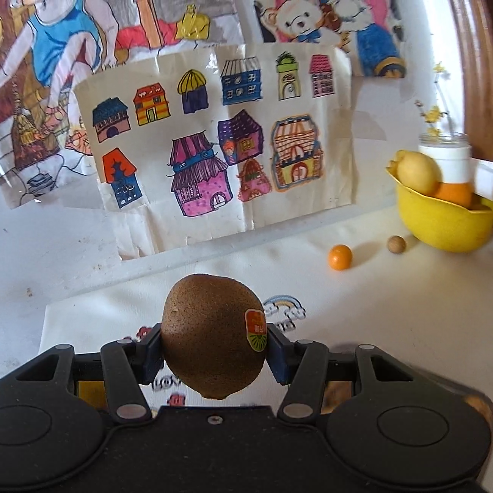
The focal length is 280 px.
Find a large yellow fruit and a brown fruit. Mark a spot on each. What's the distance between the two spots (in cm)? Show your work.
Large yellow fruit: at (419, 173), depth ≈ 27.2 cm
Brown fruit: at (208, 350), depth ≈ 11.2 cm
Gap in the image plane ≈ 29.4 cm
Depth gap = 27.2 − 11.2 = 16.0 cm
Total distance = √(gap in the image plane² + depth gap²) = √(29.4² + 16.0²) = 33.5 cm
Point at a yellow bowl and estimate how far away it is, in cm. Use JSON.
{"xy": [442, 225], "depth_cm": 28.0}
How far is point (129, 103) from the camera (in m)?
0.288
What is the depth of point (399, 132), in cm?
36.7
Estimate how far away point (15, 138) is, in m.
0.280
